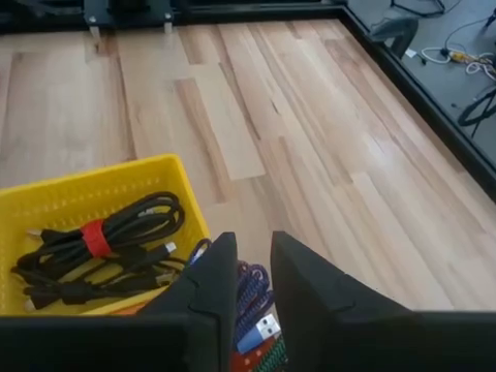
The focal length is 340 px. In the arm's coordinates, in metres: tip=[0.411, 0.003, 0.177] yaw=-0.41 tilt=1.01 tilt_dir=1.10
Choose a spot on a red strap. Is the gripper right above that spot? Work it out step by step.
Red strap: pixel (93, 233)
Going straight down, the gripper lands at: (216, 357)
Offset right in the image ≈ -0.097 m
Offset up in the image ≈ 0.072 m
Image right, in the arm's axes = (cos(yaw), sin(yaw)) = (cos(-0.41), sin(-0.41)) = (0.917, -0.399)
Image up, in the arm's axes = (-sin(yaw), cos(yaw)) = (0.399, 0.917)
Move = offset right × image right + offset up × image up = -0.097 × (0.917, -0.399) + 0.072 × (0.399, 0.917) = (-0.060, 0.105) m
Goal = tip + move = (0.411, 0.003) + (-0.060, 0.105) = (0.351, 0.108) m
Length of the move = √((-0.060)² + 0.105²) = 0.121 m
Lined up (within 0.02 m)? 0.121 ≥ 0.02, so no
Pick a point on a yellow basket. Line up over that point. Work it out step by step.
Yellow basket: pixel (60, 203)
Going straight down, the gripper lands at: (216, 357)
Offset right in the image ≈ -0.131 m
Offset up in the image ≈ 0.100 m
Image right, in the arm's axes = (cos(yaw), sin(yaw)) = (cos(-0.41), sin(-0.41)) = (0.917, -0.399)
Image up, in the arm's axes = (-sin(yaw), cos(yaw)) = (0.399, 0.917)
Move = offset right × image right + offset up × image up = -0.131 × (0.917, -0.399) + 0.100 × (0.399, 0.917) = (-0.080, 0.144) m
Goal = tip + move = (0.411, 0.003) + (-0.080, 0.144) = (0.331, 0.147) m
Length of the move = √((-0.080)² + 0.144²) = 0.165 m
Lined up already (within 0.02 m)? 0.165 ≥ 0.02, so no
